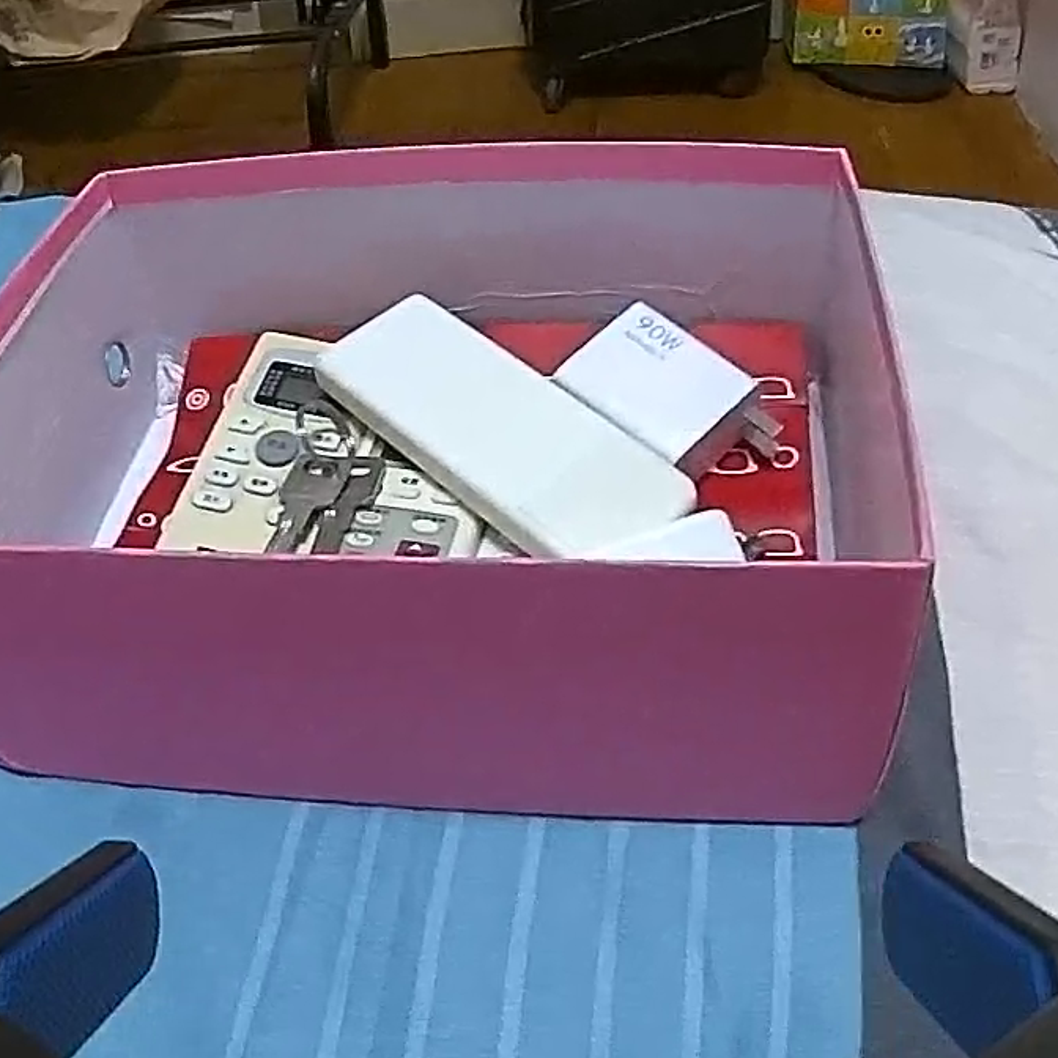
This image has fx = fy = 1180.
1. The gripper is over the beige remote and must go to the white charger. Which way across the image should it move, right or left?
Right
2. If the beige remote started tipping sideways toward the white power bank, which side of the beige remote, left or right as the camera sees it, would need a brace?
Right
